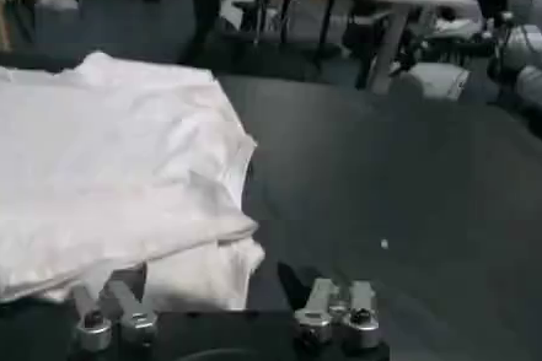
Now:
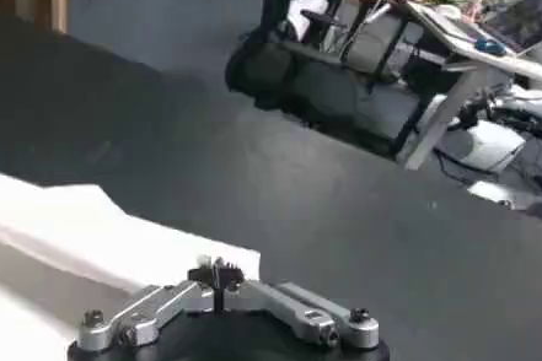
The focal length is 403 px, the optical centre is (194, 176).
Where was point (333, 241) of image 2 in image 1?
[285, 146]
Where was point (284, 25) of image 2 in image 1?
[220, 21]
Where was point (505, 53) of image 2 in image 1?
out of view
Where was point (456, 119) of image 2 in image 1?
[396, 64]
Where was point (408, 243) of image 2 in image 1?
[351, 136]
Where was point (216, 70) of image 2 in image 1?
hidden
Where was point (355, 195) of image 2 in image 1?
[299, 113]
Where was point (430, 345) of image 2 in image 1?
[380, 196]
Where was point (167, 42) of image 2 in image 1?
hidden
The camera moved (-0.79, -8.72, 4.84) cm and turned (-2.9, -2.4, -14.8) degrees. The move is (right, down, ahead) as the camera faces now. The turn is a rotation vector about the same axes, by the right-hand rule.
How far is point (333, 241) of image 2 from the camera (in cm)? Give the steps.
Match in image 1: (285, 146)
Lens distortion: small
Corrected for the turn = (285, 146) rotated by (2.9, 2.4, 14.8) degrees = (310, 152)
Shift in y = 152 - 241 = -89 px
Pixels from centre = 152 - 176 = -24 px
Depth = (focal length * move down - pixels from centre * move ahead) / shift = (403 * (-8.72) - (-24) * 4.84) / (-89) = (-3514.16 - (-116.16)) / (-89) = -3398 / (-89) = 38.2 cm
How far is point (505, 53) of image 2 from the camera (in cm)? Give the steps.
Match in image 1: out of view, so can't triangulate
Depth by eye: about 126.4 cm
